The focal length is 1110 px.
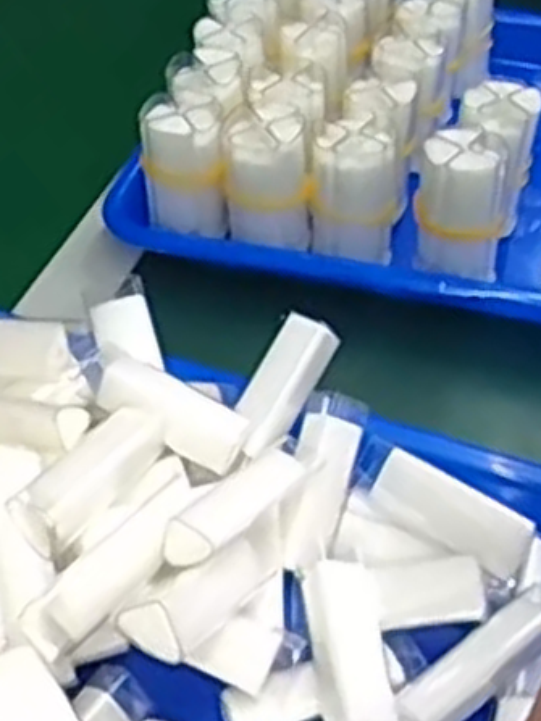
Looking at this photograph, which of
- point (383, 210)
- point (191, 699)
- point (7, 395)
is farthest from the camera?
point (383, 210)

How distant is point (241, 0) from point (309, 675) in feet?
1.10

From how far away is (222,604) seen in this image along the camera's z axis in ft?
1.20

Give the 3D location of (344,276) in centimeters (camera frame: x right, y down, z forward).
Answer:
(3.3, -3.8, 49.1)

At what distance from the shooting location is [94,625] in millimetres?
372

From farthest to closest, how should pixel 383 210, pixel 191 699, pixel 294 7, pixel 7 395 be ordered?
1. pixel 294 7
2. pixel 383 210
3. pixel 7 395
4. pixel 191 699

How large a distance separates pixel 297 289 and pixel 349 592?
0.16 meters

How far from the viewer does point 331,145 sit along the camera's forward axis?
0.47 meters

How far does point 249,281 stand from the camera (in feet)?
1.64

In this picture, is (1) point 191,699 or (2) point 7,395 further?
(2) point 7,395

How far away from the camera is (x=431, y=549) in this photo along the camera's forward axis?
0.39 meters

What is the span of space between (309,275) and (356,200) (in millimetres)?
41

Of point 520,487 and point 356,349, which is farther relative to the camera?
point 356,349

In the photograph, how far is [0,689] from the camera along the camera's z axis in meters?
0.33

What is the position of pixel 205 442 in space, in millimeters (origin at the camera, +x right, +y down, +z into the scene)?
(-23, 28, 398)

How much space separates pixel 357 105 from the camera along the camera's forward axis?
1.611 feet

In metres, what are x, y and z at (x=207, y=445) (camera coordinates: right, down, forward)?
(-0.022, 0.029, 0.398)

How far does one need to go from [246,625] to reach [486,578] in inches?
3.17

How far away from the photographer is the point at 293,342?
419 millimetres

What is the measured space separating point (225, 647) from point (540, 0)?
0.56 m

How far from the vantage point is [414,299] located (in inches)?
19.34

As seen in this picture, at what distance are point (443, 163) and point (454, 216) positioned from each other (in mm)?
24
